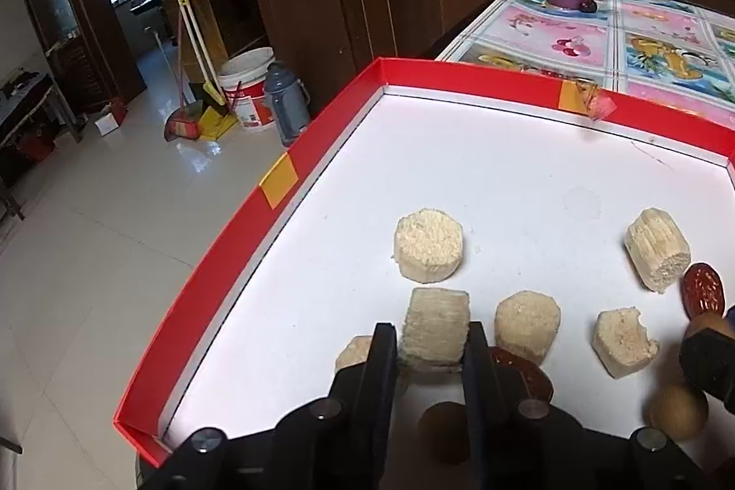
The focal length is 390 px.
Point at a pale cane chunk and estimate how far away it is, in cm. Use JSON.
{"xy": [434, 326], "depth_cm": 10.6}
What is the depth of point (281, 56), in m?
1.473
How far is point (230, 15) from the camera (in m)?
1.565
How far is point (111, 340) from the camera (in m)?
1.000
